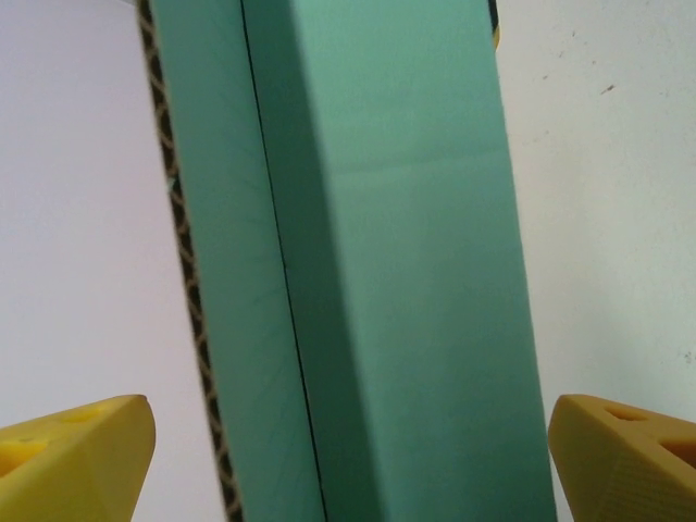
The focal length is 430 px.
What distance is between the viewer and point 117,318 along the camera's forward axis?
417 millimetres

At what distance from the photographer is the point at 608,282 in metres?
0.18

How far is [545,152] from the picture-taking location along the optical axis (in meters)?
0.22

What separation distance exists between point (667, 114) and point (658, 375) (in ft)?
0.34

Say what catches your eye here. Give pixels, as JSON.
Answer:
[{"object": "box", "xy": [414, 273]}]

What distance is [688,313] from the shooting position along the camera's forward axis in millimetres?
157

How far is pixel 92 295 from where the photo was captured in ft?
1.34

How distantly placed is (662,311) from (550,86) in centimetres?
12.5

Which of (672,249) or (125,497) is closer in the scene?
(125,497)

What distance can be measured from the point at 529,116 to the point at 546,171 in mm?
35

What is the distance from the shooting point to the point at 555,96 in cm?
21.8

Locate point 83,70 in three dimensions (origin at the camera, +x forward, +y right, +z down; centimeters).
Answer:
(46.2, -28.6, -20.9)

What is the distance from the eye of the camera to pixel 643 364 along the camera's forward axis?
0.547 feet

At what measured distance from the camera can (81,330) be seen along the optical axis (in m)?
0.40

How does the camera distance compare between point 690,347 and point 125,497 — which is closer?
point 125,497

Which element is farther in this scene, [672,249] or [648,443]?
[672,249]

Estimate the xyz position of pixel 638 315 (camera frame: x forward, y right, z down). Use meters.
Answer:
(0.171, 0.119, 0.022)

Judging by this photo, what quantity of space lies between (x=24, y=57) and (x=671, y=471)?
1.897 feet
